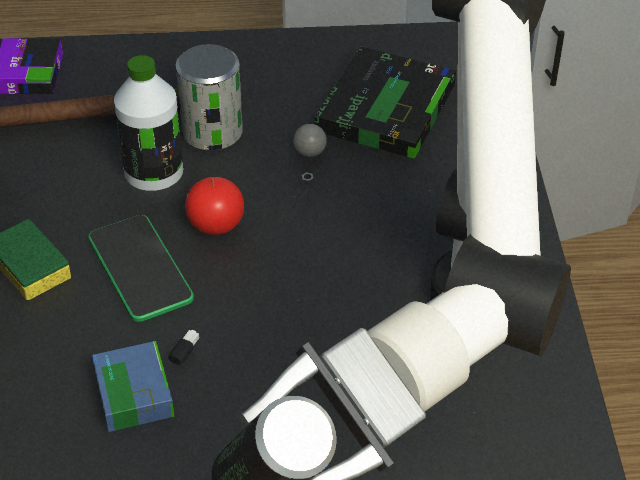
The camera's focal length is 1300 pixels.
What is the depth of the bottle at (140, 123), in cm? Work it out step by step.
Physical size ≈ 6.7 cm
Edges: (118, 126), (178, 118)
Size in pixels = √((178 - 118)² + (126 - 118)²) = 61 px
Depth = focal length · physical size / size in pixels = 1300 · 6.7 / 61 = 142.8 cm
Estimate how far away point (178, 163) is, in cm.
151.4
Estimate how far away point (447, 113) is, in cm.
161.6
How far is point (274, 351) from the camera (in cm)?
134.5
